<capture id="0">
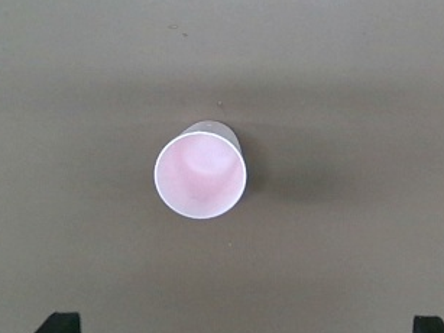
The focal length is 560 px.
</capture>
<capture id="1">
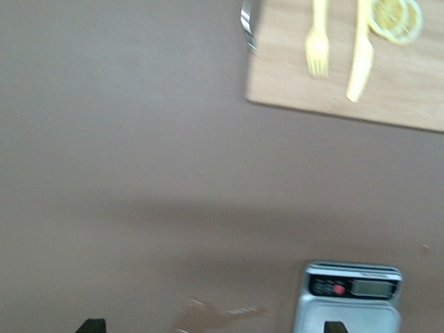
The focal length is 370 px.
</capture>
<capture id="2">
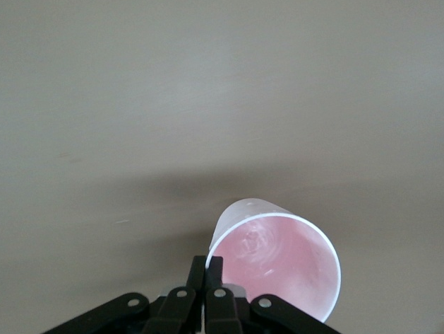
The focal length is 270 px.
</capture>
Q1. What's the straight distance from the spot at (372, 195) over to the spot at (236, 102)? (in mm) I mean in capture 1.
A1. 230 mm

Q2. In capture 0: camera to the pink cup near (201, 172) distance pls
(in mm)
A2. 552 mm

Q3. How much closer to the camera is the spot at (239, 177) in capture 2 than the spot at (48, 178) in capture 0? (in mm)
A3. 316 mm

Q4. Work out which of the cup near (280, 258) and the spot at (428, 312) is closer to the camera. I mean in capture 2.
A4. the cup near (280, 258)

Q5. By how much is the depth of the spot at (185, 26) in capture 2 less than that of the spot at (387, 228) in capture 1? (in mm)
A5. 281 mm

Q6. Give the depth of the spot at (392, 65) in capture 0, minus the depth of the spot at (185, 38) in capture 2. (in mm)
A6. 274 mm

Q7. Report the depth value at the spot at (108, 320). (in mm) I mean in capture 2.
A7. 98 mm

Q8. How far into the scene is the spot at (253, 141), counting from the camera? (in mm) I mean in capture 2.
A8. 252 mm

